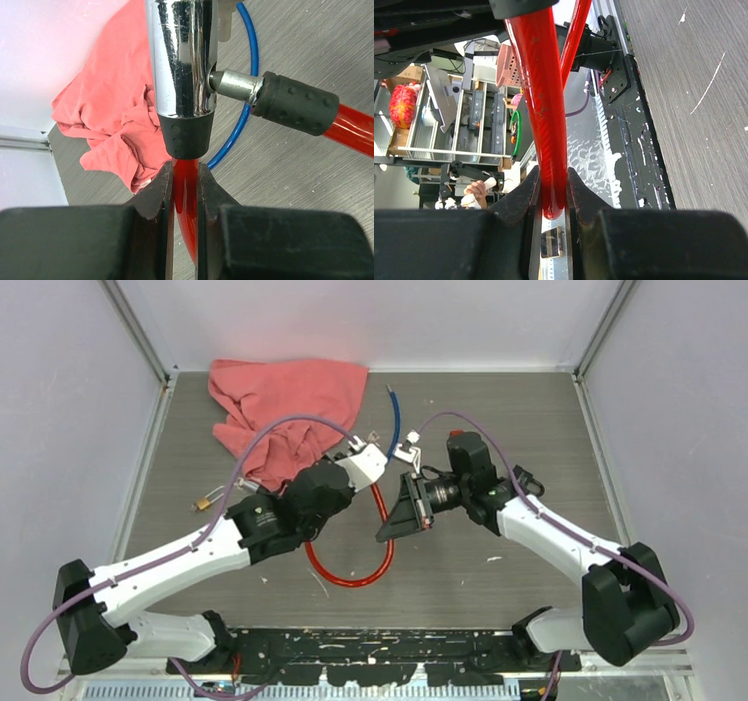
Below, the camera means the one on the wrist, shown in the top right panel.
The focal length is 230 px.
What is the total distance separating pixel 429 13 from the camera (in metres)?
0.09

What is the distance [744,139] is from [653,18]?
256 mm

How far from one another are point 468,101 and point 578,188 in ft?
14.63

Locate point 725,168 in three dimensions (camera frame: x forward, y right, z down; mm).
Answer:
(254, 187, 29)

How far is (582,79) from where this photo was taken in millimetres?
615

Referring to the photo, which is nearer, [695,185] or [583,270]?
[583,270]

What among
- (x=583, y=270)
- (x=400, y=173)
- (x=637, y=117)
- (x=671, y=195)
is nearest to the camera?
(x=583, y=270)

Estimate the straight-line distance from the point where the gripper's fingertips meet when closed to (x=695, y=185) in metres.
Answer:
0.22

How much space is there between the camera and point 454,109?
871mm

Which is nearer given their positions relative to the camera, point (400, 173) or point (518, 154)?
point (518, 154)

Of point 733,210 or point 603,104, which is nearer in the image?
point 733,210

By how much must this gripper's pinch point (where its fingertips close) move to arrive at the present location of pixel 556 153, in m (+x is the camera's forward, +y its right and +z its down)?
(-0.049, 0.002, -0.013)

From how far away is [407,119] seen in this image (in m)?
3.51

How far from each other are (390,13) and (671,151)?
0.33m

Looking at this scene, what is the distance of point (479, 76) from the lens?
13.725 feet

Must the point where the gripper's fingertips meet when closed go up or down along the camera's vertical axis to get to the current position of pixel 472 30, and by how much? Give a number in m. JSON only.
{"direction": "up", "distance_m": 0.076}

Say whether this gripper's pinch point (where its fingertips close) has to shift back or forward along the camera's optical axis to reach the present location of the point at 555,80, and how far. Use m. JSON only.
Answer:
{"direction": "back", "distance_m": 0.068}

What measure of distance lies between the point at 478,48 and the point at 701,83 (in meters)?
0.78

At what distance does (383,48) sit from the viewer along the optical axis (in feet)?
0.30

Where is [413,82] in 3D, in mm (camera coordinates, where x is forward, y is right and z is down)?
(3789, -2397, -994)

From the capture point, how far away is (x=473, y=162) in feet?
12.78

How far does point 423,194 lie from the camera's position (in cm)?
393.9

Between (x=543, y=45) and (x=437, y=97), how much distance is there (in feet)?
2.36

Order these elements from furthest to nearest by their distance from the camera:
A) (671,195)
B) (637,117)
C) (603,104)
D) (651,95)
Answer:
(603,104), (637,117), (651,95), (671,195)

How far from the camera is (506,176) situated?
3.457 ft

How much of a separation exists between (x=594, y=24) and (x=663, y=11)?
0.774 ft

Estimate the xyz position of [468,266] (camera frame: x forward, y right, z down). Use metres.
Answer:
(0.032, -0.012, 0.017)
